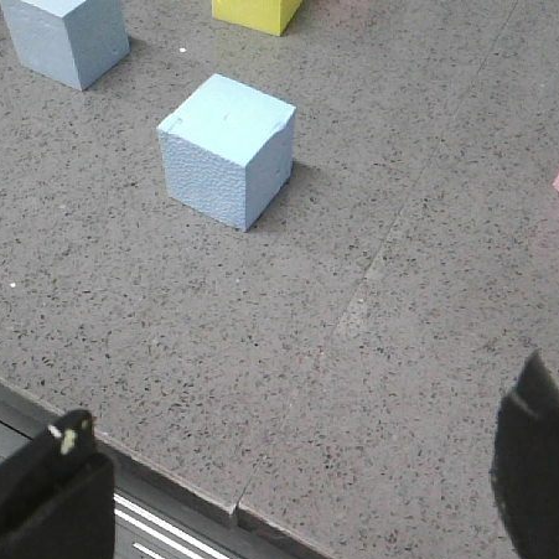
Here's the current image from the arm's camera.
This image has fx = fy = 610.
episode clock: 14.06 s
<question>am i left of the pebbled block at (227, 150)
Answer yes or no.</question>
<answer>No.</answer>
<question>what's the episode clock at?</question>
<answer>14.06 s</answer>
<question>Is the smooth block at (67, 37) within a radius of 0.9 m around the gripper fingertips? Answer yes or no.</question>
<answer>Yes.</answer>
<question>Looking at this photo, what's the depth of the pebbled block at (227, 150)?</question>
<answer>0.347 m.</answer>
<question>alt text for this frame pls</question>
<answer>Light blue cubes and a yellow block on a speckled stone-like surface, seen between two dark gripper fingers.</answer>
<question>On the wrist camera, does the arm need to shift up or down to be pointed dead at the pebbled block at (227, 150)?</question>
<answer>Up.</answer>
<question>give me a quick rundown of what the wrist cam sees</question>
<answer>Two light blue foam-like cubes and part of a yellow block sit on a speckled grey-brown surface, with a bit of something pink at the right edge. Dark gripper fingers show at the lower left and lower right. A metallic strip or channel runs along the surface's edge at the bottom left.</answer>
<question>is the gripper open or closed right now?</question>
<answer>It's open, with its fingers spread apart and nothing between the tips.</answer>
